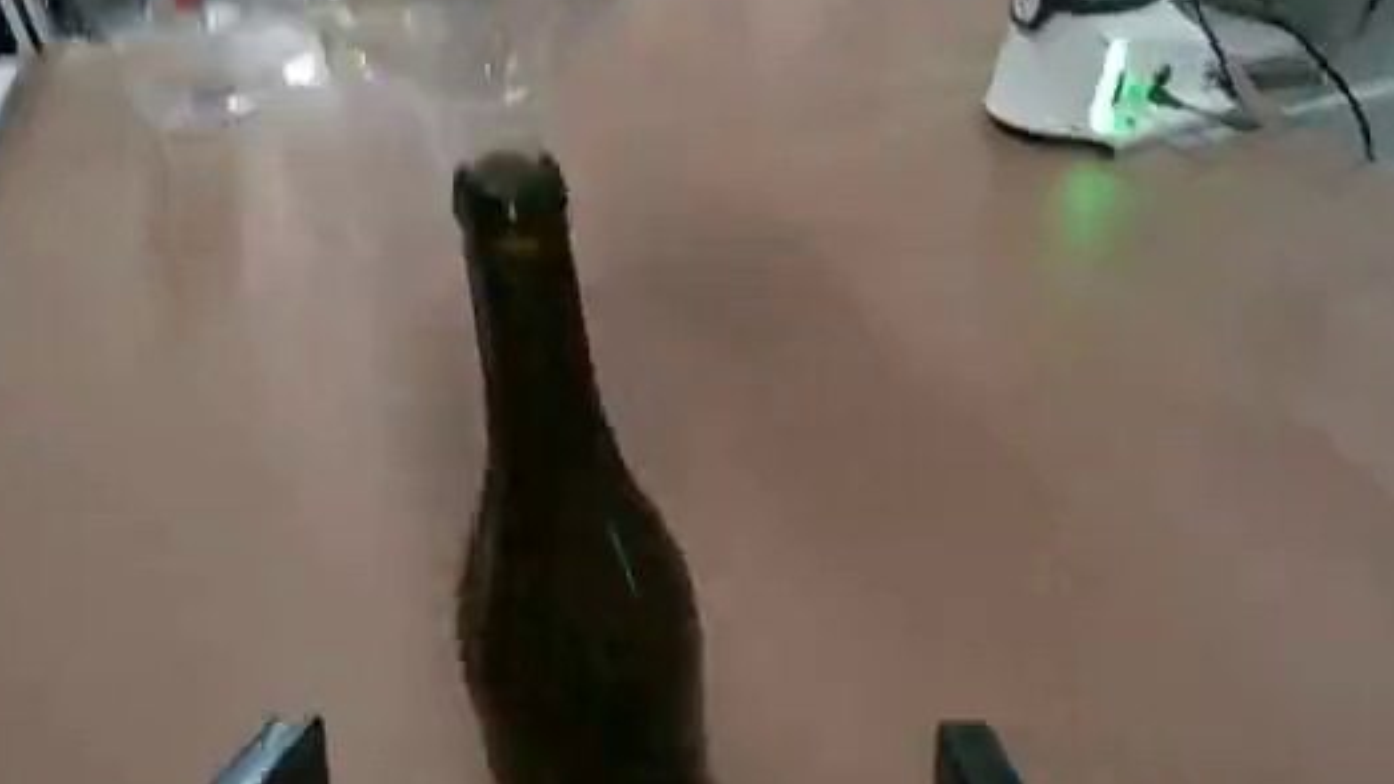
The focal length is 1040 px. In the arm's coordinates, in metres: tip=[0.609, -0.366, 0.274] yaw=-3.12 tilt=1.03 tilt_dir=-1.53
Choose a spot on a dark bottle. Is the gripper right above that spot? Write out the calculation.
Dark bottle: pixel (571, 596)
Where the gripper would land: below the image
Error right in the image: about -0.039 m
Error up in the image: about 0.135 m
Image right, in the arm's axes = (cos(yaw), sin(yaw)) = (cos(-3.12), sin(-3.12)) = (-1.000, -0.022)
Image up, in the arm's axes = (-sin(yaw), cos(yaw)) = (0.022, -1.000)
Move = error right * image right + error up * image up = -0.039 * (-1.000, -0.022) + 0.135 * (0.022, -1.000) = (0.042, -0.134) m
Target = tip + move = (0.609, -0.366) + (0.042, -0.134) = (0.651, -0.500) m
Length of the move = sqrt(0.042^2 + (-0.134)^2) = 0.140 m
Lined up (within 0.02 m)? 0.140 >= 0.02, so no
